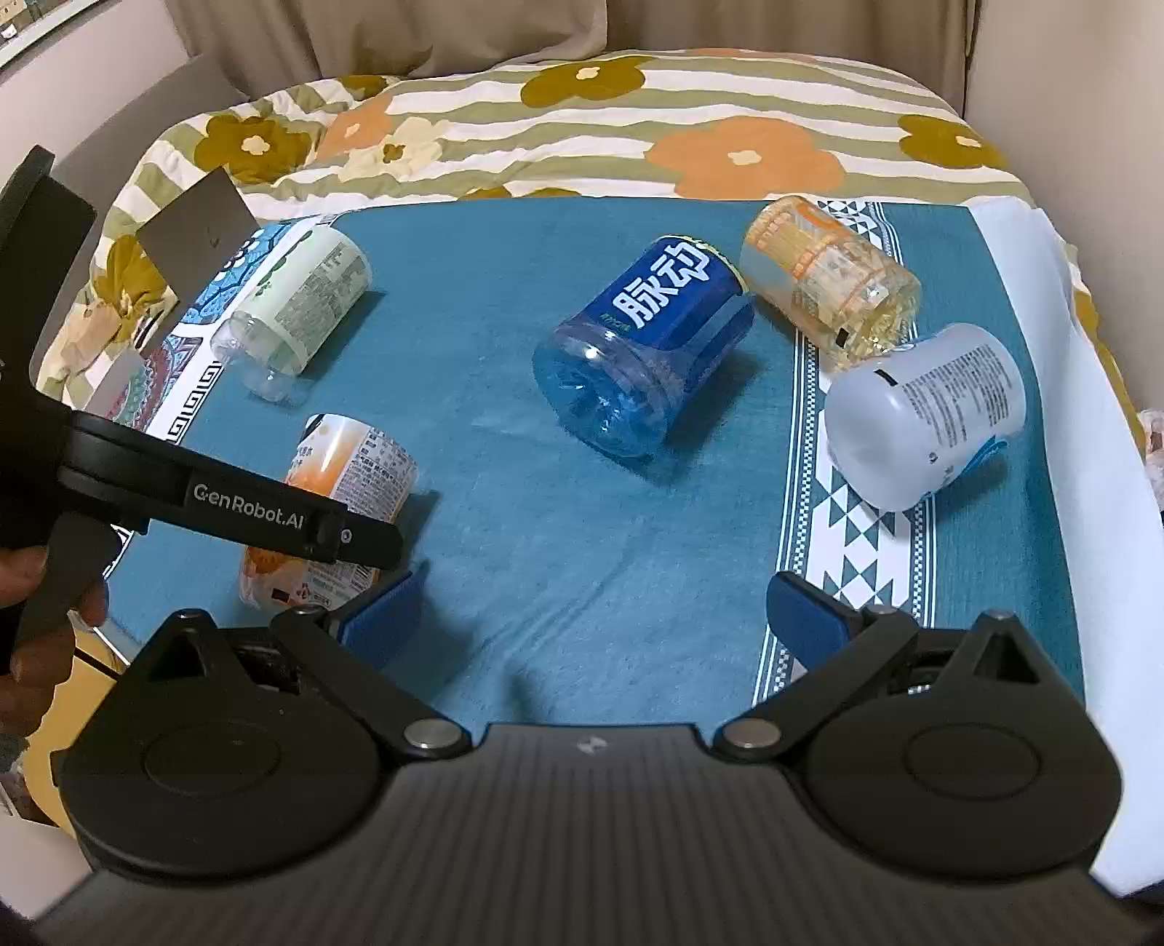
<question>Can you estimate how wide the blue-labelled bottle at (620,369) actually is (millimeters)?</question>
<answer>56 mm or so.</answer>
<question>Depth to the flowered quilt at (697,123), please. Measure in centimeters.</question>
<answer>Around 75.9 cm.</answer>
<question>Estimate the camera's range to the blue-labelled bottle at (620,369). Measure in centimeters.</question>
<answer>Somewhere near 20.2 cm.</answer>
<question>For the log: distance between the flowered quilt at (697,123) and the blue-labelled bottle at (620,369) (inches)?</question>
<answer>Close to 30.4 in.</answer>
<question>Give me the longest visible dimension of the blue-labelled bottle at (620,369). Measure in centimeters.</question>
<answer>Looks like 10.5 cm.</answer>
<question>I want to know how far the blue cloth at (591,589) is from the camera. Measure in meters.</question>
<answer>It's about 0.217 m away.</answer>
